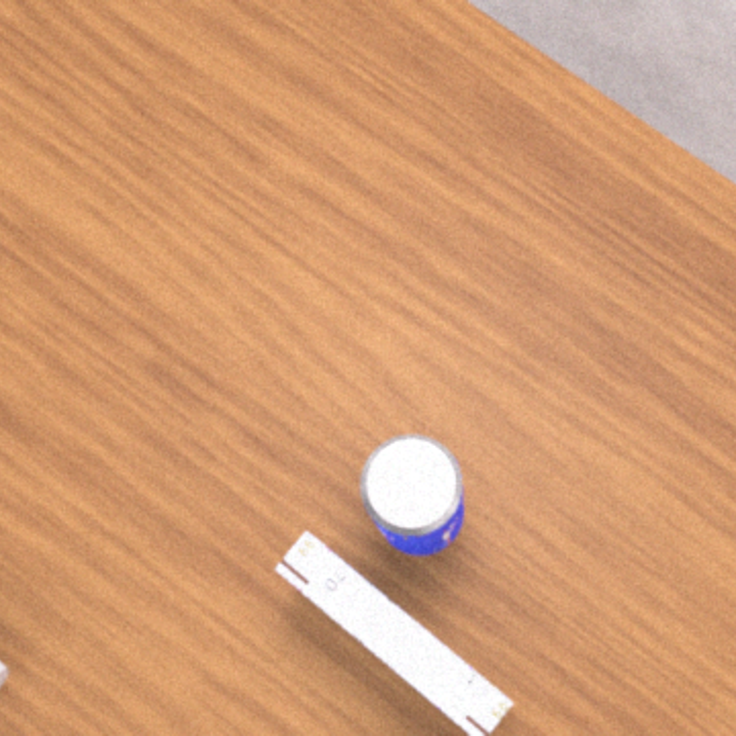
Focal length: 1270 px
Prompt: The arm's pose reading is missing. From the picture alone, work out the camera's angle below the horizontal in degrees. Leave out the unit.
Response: 76

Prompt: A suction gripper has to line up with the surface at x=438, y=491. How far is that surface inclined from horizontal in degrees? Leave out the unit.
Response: 0

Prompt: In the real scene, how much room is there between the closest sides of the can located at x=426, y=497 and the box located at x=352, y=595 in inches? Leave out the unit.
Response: 1

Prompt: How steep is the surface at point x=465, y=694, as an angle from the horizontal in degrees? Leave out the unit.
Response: 0

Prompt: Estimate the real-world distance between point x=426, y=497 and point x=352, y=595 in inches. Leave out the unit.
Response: 3

